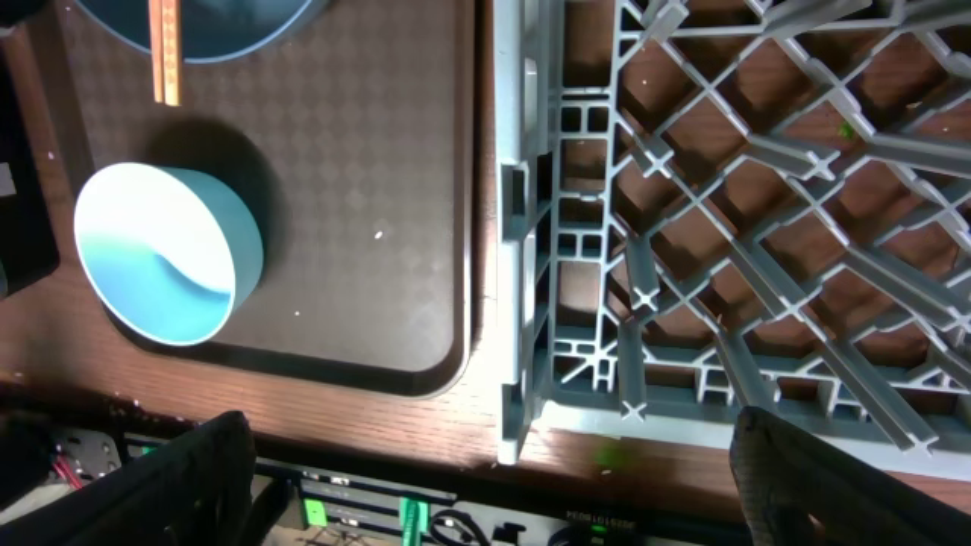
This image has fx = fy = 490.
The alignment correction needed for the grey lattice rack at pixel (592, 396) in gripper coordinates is 6.6cm to the right and 12.0cm down.
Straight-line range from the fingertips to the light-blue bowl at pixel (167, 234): 34.6cm.
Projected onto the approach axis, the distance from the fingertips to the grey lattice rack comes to 16.5cm.
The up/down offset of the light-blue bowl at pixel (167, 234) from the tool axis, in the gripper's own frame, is 5.1cm down.
